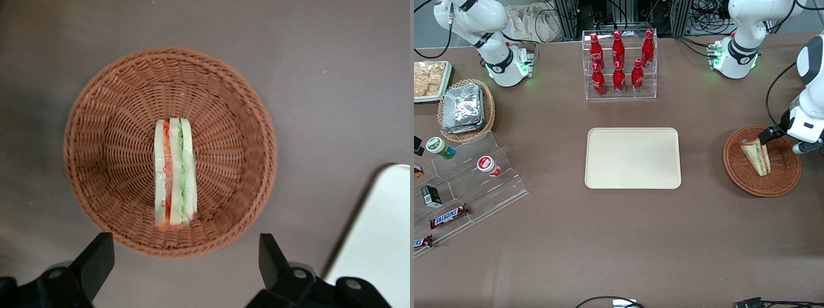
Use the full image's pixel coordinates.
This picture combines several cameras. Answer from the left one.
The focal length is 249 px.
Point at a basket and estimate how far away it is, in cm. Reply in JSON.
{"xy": [109, 96], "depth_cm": 34.8}
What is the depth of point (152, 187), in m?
0.387
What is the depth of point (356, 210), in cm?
39.8
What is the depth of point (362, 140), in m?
0.376
